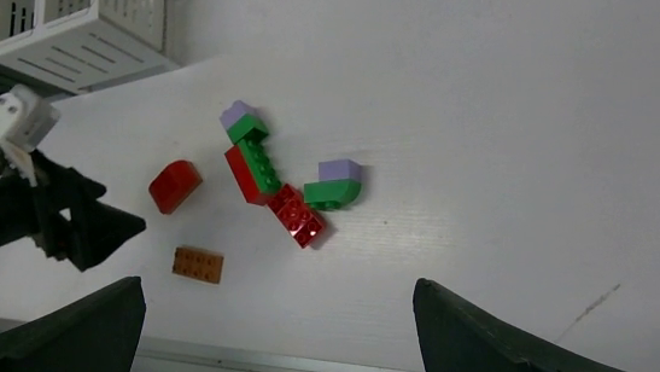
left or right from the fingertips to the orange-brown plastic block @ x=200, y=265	left
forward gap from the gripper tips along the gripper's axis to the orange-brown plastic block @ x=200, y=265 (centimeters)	23.7
